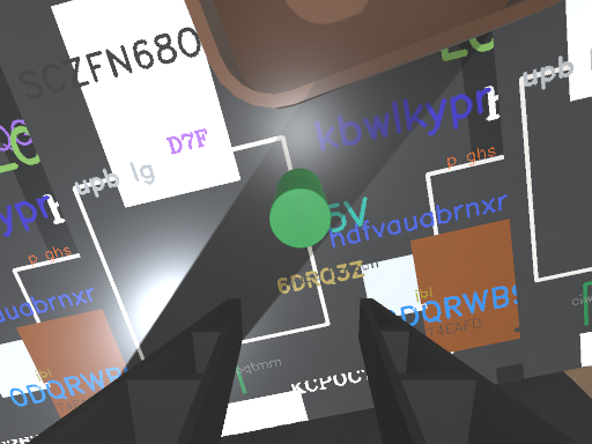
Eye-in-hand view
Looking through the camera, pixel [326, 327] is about 33.0 cm away.
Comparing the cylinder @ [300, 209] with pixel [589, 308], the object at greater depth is pixel [589, 308].
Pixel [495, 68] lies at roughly 27.3 cm from the camera.
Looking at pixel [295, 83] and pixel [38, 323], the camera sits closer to pixel [295, 83].
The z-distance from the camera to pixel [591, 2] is 26.1 cm.
